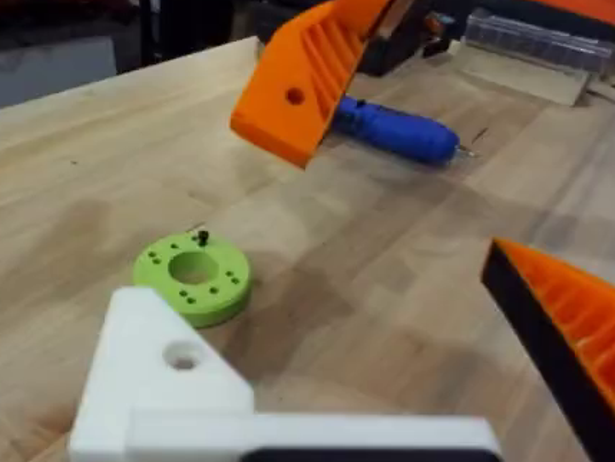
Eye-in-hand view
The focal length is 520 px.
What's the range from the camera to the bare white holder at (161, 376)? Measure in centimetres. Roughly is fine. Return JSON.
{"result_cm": 13}
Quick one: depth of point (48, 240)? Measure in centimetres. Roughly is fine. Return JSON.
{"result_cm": 42}
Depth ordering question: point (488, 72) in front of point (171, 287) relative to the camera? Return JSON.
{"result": false}
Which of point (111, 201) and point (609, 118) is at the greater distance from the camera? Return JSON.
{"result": "point (609, 118)"}
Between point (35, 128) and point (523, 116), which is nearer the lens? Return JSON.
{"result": "point (35, 128)"}
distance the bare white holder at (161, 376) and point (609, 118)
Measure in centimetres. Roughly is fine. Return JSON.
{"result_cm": 82}
